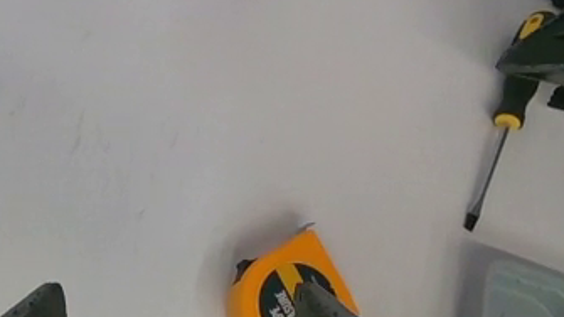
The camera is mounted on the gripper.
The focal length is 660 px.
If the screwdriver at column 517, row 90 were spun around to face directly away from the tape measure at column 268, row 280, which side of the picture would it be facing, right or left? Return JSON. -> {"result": "right"}
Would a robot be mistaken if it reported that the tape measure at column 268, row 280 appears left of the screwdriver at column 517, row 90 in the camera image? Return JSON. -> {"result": "no"}
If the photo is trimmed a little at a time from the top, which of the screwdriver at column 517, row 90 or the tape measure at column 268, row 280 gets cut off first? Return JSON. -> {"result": "the screwdriver"}
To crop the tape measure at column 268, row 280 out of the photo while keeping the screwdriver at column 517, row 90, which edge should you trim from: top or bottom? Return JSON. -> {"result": "bottom"}
